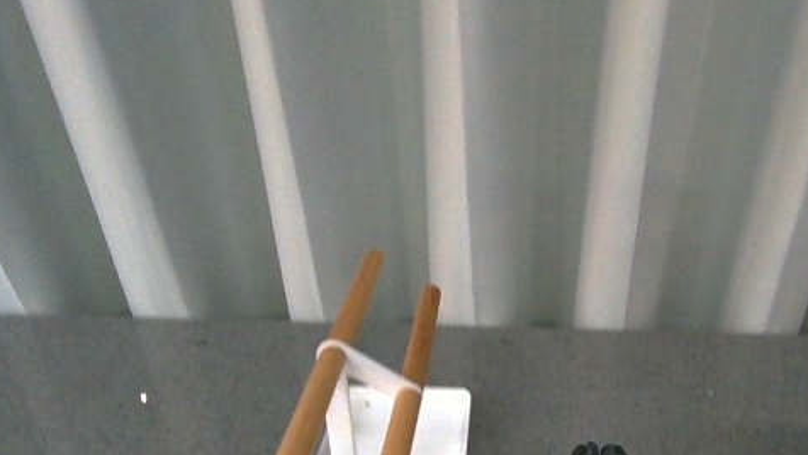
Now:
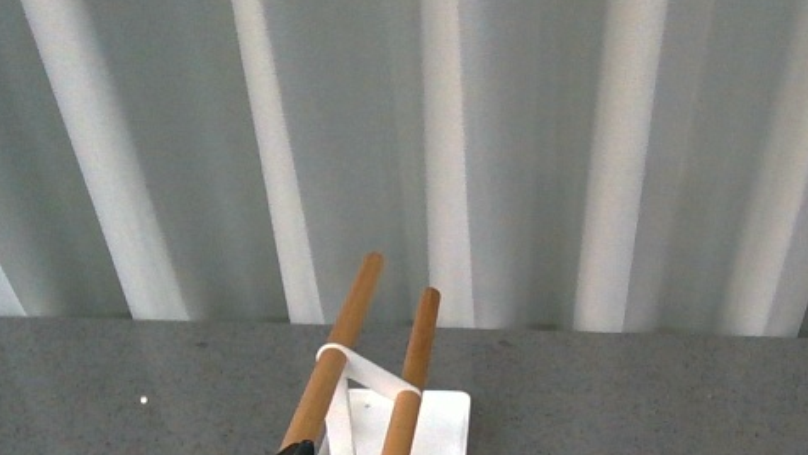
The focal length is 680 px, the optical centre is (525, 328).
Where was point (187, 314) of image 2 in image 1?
[187, 312]
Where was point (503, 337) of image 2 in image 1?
[504, 334]
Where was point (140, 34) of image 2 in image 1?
[139, 31]
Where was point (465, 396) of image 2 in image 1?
[466, 393]
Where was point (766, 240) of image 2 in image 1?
[767, 237]
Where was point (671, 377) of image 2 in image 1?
[672, 375]
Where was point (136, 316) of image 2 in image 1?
[136, 314]
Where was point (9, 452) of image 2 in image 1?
[9, 450]
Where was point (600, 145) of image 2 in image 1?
[600, 142]
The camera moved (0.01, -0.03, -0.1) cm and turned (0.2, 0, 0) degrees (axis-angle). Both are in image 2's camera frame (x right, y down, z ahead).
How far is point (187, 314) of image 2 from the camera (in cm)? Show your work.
Match in image 1: (187, 312)
Lens distortion: small
Without the rotation = (187, 312) rotated by (-0.2, 0, 0) degrees = (187, 314)
Shift in x = 187 - 187 = 0 px, too small to triangulate
Depth by eye ≈ 68.7 cm
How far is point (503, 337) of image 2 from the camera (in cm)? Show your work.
Match in image 1: (504, 334)
Lens distortion: small
Without the rotation = (504, 334) rotated by (-0.2, 0, 0) degrees = (504, 336)
Shift in x = 504 - 503 = 1 px, too small to triangulate
Depth by eye ≈ 68.0 cm
